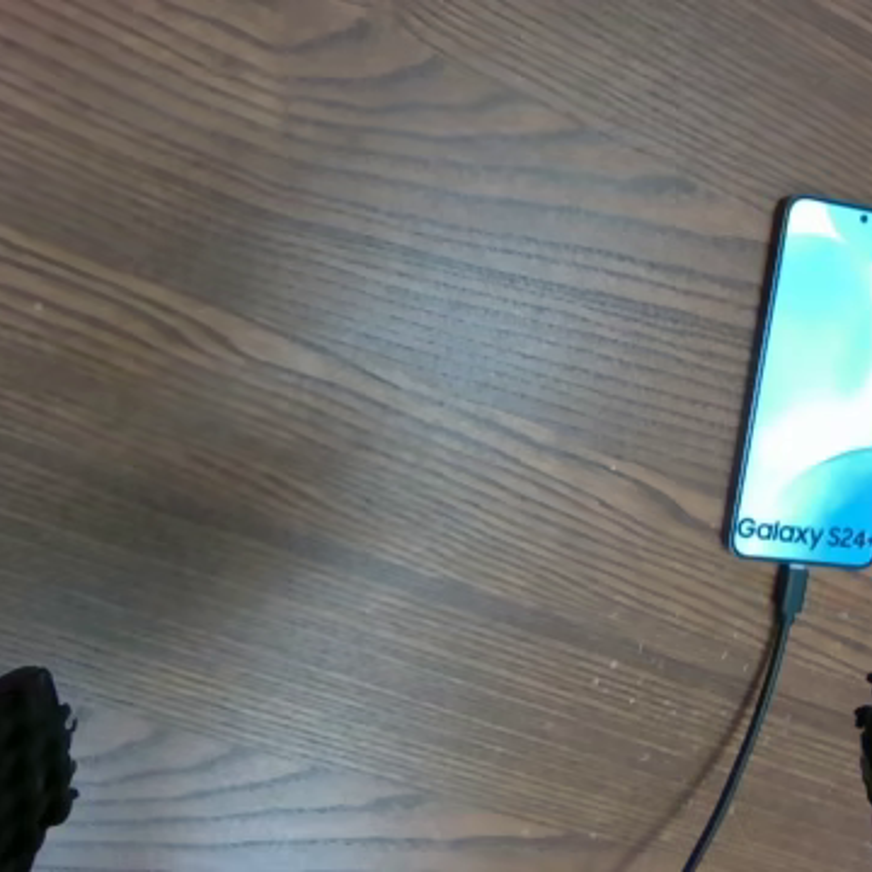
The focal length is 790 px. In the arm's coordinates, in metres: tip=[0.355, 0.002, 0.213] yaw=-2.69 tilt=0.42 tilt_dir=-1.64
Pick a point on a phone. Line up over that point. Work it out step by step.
Phone: pixel (836, 381)
Going straight down, the gripper lands at: (321, 470)
Offset right in the picture ~ 0.221 m
Offset up in the picture ~ 0.036 m
Picture right, in the arm's axes = (cos(yaw), sin(yaw)) = (cos(-2.69), sin(-2.69)) = (-0.900, -0.436)
Picture up, in the arm's axes = (-sin(yaw), cos(yaw)) = (0.436, -0.900)
Move = offset right * picture right + offset up * picture up = 0.221 * (-0.900, -0.436) + 0.036 * (0.436, -0.900) = (-0.183, -0.129) m
Target = tip + move = (0.355, 0.002) + (-0.183, -0.129) = (0.172, -0.127) m
Length of the move = sqrt((-0.183)**2 + (-0.129)**2) = 0.224 m
Lined up before moving (within 0.02 m)? 0.224 >= 0.02, so no
